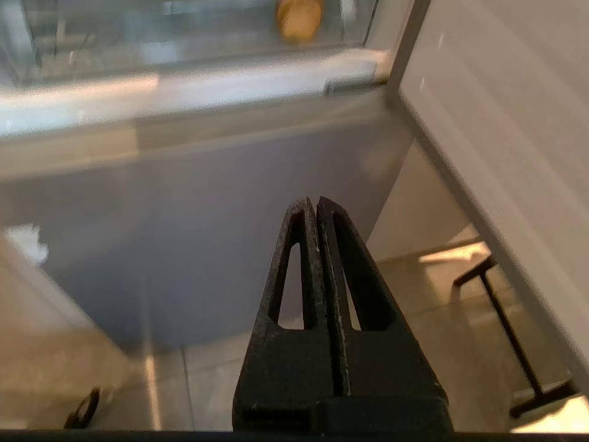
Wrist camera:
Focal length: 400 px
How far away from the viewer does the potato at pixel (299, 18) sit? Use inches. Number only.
20.4
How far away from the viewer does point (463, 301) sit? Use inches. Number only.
50.6
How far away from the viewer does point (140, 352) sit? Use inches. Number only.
41.2
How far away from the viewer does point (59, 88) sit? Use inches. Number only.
18.7
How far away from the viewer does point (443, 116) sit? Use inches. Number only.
18.2
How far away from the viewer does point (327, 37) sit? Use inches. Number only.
21.8
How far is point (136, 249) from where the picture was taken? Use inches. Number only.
25.6
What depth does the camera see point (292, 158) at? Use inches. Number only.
23.2
